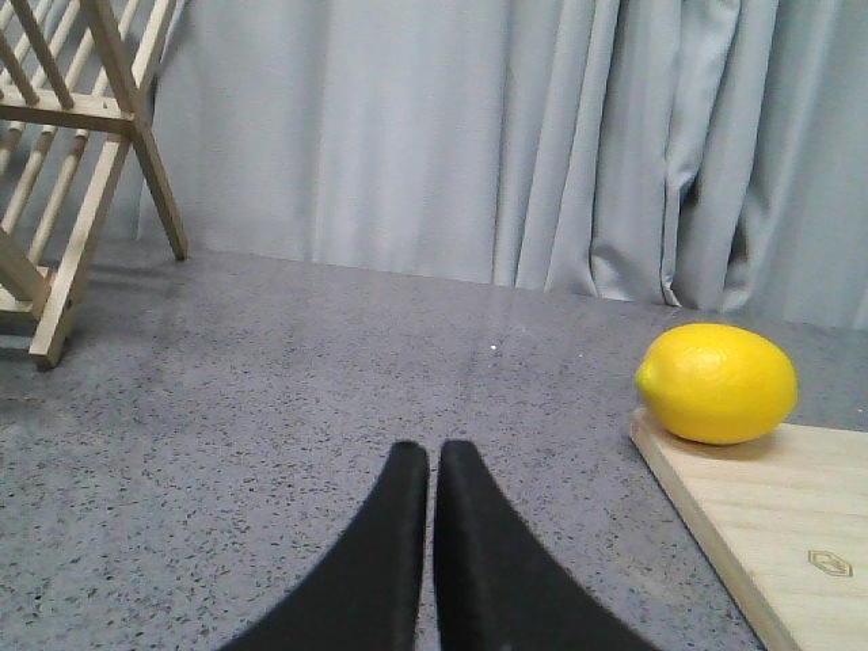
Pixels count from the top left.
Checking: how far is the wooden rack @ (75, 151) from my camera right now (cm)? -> 48.4 cm
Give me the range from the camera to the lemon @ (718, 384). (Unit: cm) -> 34.2 cm
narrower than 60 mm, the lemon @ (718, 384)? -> no
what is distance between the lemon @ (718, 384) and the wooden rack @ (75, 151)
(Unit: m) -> 0.451 m
